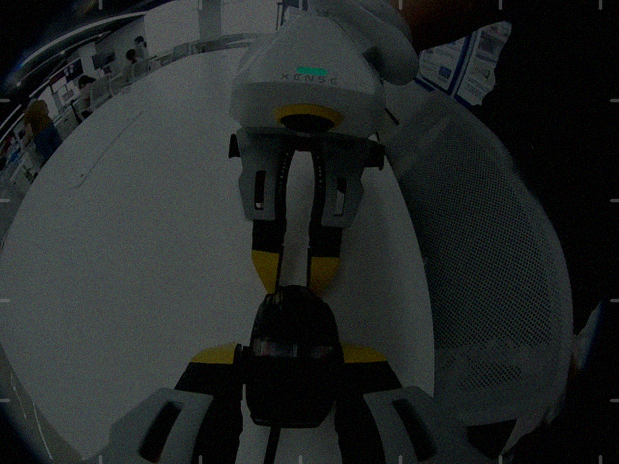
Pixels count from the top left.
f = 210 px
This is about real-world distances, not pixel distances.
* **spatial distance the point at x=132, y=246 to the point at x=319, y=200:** 21.0 cm
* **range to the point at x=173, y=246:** 18.7 cm
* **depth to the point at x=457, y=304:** 17.8 cm
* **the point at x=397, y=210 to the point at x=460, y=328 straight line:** 16.9 cm
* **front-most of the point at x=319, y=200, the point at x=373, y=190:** the point at x=319, y=200
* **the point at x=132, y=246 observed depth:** 17.9 cm
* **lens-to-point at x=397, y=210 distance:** 24.2 cm
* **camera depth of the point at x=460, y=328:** 16.5 cm
